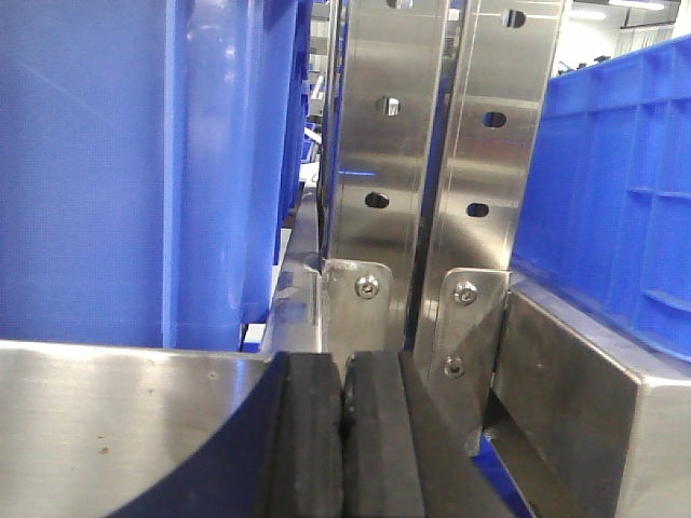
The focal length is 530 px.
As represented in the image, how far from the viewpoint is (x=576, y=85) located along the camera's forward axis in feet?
0.992

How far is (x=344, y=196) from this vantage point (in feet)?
0.941

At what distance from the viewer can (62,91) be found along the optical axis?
188mm

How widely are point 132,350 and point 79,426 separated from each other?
0.108 feet

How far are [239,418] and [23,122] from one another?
15.4cm

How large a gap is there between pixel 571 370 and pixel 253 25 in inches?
8.81

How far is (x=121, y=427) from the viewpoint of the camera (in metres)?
0.189

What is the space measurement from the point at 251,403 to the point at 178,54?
137 millimetres

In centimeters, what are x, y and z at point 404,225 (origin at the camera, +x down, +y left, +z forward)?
(-0.6, -4.1, 30.0)

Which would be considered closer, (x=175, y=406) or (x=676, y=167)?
(x=175, y=406)

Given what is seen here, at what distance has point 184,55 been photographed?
18.9 cm

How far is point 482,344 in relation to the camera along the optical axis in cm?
33.1

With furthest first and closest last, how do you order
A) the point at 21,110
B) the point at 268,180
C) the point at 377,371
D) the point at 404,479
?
the point at 268,180 → the point at 21,110 → the point at 377,371 → the point at 404,479

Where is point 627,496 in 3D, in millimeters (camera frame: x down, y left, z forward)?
(108, -122, 220)

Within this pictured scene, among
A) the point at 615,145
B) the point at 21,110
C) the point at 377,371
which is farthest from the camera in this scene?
the point at 615,145

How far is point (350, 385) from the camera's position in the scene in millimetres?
97

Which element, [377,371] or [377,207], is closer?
[377,371]

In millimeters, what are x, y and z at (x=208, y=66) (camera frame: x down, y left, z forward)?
(-61, 44, 193)

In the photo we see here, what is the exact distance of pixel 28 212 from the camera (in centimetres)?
19.7

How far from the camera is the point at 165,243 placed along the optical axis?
197mm

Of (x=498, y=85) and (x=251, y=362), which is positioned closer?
(x=251, y=362)

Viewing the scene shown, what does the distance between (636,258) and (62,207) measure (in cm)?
28.1

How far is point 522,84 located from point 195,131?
181 mm
